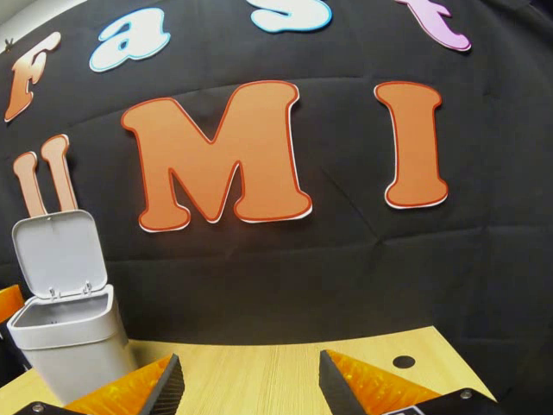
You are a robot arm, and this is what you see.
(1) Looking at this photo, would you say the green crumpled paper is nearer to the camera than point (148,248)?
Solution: Not in this picture.
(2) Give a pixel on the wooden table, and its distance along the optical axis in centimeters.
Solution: (256,400), 43.0 centimeters
